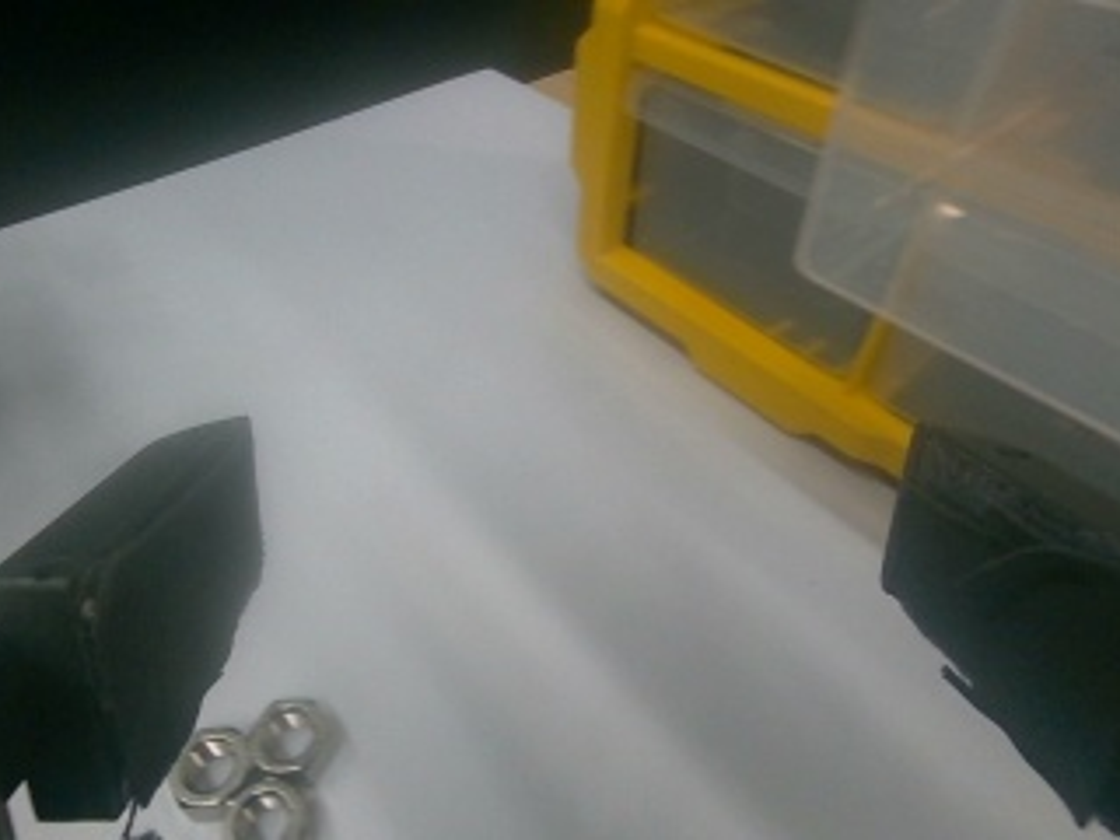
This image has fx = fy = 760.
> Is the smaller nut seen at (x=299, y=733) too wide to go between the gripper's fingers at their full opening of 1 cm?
yep
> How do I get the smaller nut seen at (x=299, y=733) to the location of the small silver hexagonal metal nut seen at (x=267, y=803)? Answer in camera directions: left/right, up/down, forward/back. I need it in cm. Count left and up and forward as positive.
(0.5, -1.4, -1.4)
